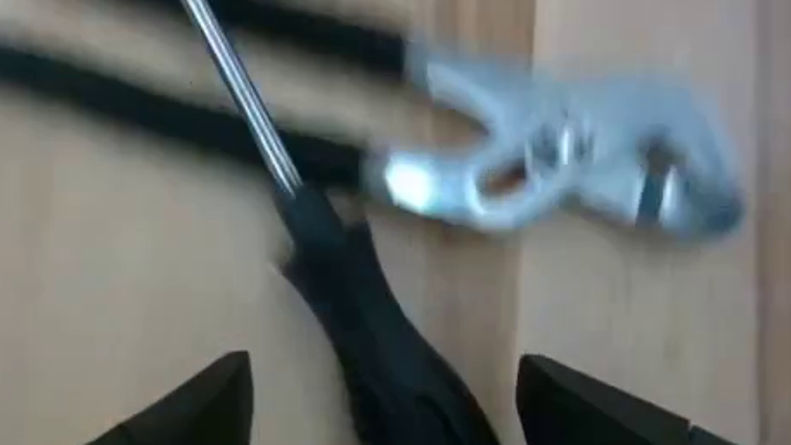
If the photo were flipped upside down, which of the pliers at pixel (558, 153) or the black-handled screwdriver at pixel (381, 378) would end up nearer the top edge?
The black-handled screwdriver
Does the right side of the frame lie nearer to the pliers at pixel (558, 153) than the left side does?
Yes
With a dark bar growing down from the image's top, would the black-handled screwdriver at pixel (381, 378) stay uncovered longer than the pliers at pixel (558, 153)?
Yes
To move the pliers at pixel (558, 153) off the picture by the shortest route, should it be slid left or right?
Right
